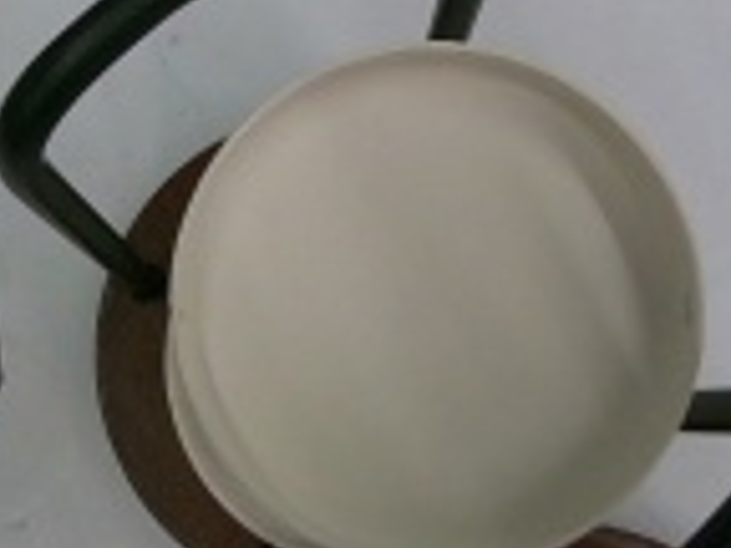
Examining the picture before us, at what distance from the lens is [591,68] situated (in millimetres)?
256

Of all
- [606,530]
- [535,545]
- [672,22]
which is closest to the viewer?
[535,545]

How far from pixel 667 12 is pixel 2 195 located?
0.158 m

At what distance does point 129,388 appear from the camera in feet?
0.751

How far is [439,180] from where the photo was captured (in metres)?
0.110

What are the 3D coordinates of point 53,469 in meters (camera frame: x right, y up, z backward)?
(-0.067, -0.042, -0.235)

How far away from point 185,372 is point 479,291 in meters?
0.030

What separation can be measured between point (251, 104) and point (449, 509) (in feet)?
0.524

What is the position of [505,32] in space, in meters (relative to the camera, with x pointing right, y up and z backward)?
(0.032, 0.056, -0.256)

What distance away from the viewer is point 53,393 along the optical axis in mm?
237

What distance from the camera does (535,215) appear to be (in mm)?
110

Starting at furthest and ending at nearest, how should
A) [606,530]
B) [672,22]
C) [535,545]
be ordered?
[672,22] > [606,530] > [535,545]

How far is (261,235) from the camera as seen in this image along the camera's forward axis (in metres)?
0.108

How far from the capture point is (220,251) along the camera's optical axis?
108 mm

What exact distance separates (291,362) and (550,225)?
0.029 metres

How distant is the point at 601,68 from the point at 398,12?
0.159 ft

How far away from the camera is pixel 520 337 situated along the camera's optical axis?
108 millimetres

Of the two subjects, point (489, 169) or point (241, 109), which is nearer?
point (489, 169)

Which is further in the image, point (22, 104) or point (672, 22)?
point (672, 22)

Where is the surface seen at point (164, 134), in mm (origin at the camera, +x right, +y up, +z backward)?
(-46, 32, -247)

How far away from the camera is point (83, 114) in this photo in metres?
0.247
